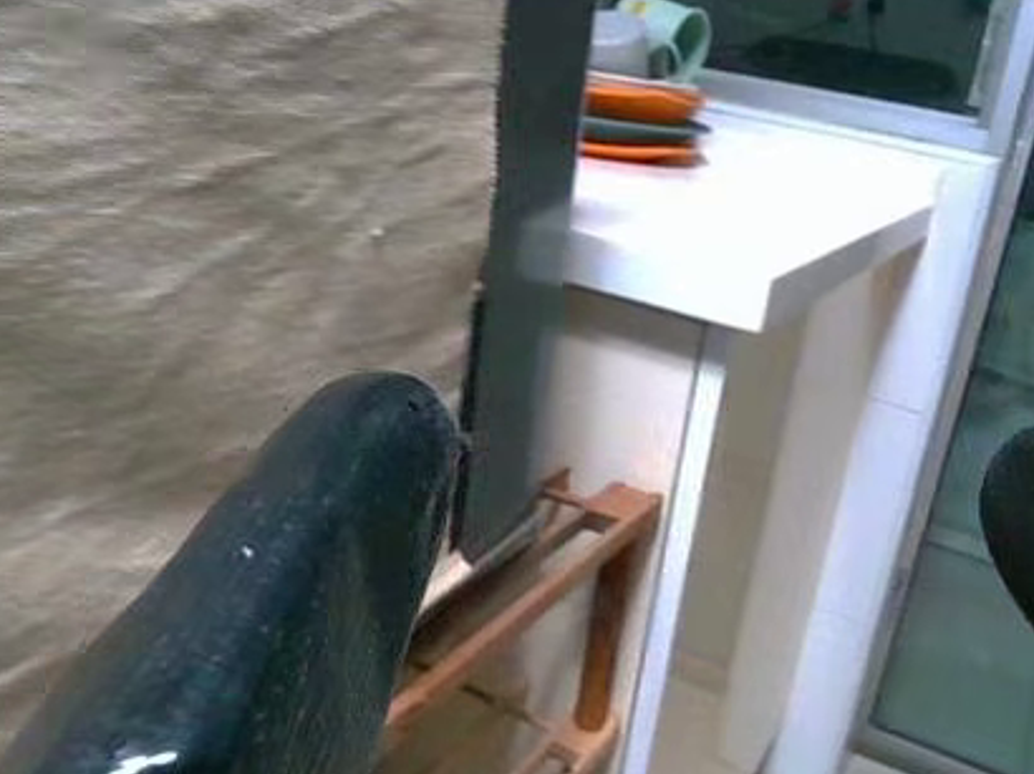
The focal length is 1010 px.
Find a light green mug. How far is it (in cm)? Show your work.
Location: (677, 28)
Opposite edges: (652, 65), (671, 0)
Size in pixels = √((671 - 652)² + (65 - 0)²) = 68 px
Physical size ≈ 6.6 cm
Distance from the camera = focal length × physical size / size in pixels = 1010 × 6.6 / 68 = 98.0 cm
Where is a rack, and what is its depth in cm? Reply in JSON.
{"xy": [596, 535], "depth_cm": 61.6}
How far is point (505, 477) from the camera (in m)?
0.495
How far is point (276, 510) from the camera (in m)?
0.069
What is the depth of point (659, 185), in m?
0.841
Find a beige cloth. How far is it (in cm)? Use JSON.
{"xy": [172, 16], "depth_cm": 25.6}
